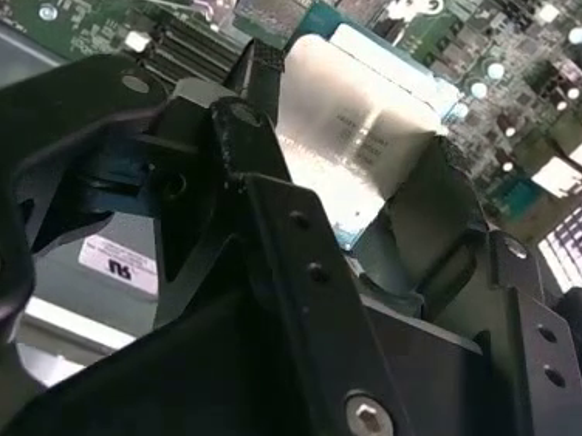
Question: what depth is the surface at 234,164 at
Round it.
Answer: 10 cm

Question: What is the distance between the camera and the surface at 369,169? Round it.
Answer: 16 cm

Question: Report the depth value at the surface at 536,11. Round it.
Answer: 26 cm

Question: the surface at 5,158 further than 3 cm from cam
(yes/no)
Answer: yes

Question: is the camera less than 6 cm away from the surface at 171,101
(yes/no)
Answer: no

